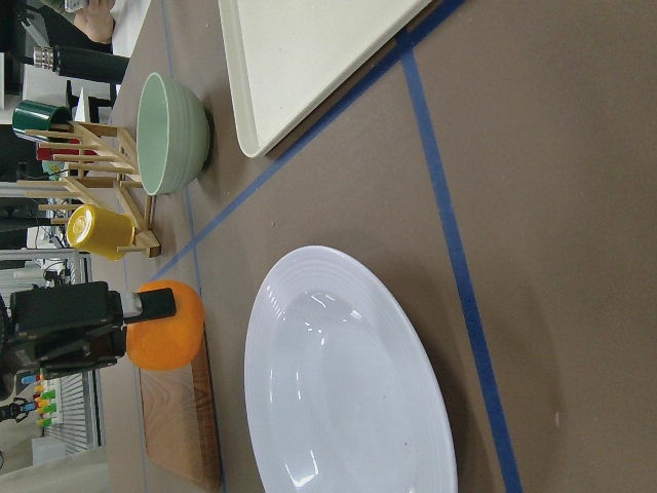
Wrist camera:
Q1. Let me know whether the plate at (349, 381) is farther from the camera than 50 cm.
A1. No

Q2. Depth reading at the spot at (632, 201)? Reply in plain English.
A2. I'd estimate 18.3 cm.

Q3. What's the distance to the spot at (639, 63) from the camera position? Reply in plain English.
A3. 17.9 cm or so.

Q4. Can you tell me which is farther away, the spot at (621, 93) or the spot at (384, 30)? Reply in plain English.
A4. the spot at (384, 30)

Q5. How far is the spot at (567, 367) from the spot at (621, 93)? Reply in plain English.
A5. It comes to 11.5 cm.

